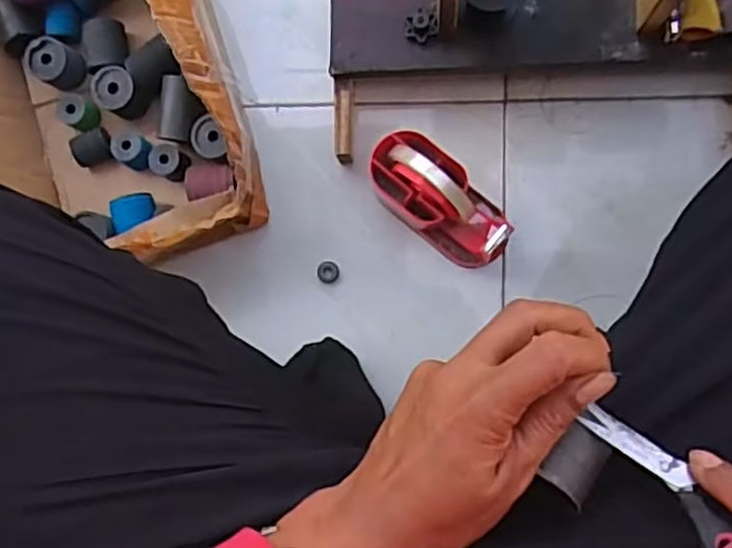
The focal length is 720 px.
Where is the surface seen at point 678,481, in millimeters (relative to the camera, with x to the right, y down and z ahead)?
(151, 101, 356)

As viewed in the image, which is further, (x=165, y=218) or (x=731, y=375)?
(x=165, y=218)

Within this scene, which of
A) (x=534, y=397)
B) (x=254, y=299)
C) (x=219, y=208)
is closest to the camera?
(x=534, y=397)

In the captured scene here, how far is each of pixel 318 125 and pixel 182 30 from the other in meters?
0.182

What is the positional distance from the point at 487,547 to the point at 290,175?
0.467 m

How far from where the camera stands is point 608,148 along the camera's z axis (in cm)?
73.4

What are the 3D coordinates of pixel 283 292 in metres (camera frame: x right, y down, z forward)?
(-0.084, 0.019, 0.725)

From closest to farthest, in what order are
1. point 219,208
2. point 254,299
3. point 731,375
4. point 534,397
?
1. point 534,397
2. point 731,375
3. point 219,208
4. point 254,299

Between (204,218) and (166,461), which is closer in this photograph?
(166,461)

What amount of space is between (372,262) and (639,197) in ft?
0.904

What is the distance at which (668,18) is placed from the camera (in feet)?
2.055

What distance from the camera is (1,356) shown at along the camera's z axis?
403 millimetres

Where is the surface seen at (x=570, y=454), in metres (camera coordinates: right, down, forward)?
(0.105, 0.093, 0.374)

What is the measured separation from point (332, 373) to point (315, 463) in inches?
10.20

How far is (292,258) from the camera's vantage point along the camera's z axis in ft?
2.406

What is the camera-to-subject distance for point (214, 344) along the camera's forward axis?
474mm

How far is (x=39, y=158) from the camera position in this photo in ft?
2.498

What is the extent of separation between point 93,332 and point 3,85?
0.450m

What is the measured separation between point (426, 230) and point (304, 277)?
0.133 meters

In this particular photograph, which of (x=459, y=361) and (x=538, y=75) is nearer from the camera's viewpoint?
(x=459, y=361)

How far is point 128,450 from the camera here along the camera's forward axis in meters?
0.424

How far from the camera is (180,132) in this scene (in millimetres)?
717

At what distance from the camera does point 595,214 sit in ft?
2.417
